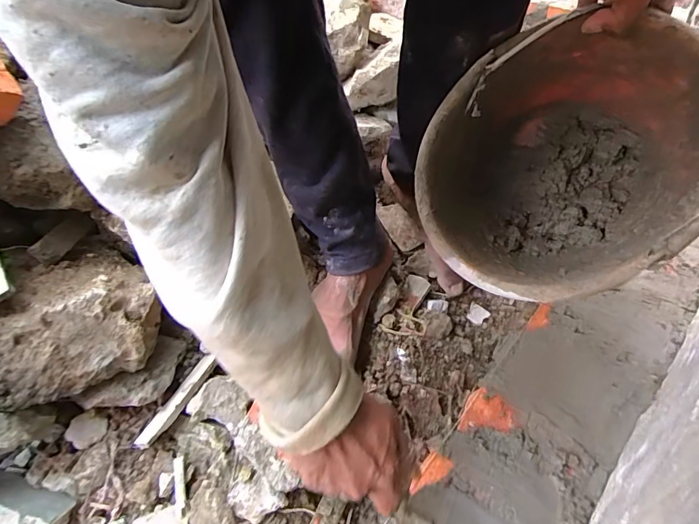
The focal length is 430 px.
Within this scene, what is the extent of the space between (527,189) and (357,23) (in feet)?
1.135

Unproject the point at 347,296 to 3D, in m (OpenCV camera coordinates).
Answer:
(-0.001, 0.041, 0.535)

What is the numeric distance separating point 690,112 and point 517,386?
0.359 meters

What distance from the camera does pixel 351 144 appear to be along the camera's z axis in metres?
0.464

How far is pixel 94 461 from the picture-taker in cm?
44.1

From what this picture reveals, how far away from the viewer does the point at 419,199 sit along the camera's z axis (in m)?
0.461

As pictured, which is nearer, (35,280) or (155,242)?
(155,242)

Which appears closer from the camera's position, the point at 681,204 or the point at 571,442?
the point at 681,204

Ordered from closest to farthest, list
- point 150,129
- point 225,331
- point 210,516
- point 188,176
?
point 150,129, point 188,176, point 225,331, point 210,516

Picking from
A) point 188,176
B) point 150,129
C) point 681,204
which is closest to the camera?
point 150,129

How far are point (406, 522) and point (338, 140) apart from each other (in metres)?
0.382

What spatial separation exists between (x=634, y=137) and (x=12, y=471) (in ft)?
2.566

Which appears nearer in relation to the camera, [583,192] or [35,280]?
[35,280]

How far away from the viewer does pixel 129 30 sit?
18.8 cm

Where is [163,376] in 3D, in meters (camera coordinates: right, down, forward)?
(-0.197, 0.120, 0.474)

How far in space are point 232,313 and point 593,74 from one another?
1.546 feet

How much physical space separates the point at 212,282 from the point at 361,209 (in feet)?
0.884

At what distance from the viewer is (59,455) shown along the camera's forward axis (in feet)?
1.481

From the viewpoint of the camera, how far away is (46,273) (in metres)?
0.447

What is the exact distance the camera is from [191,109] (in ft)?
0.769

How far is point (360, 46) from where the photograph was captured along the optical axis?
62.1 cm

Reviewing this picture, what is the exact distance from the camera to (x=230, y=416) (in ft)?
1.616

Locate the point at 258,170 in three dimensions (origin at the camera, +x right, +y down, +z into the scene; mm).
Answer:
(-62, -64, 291)
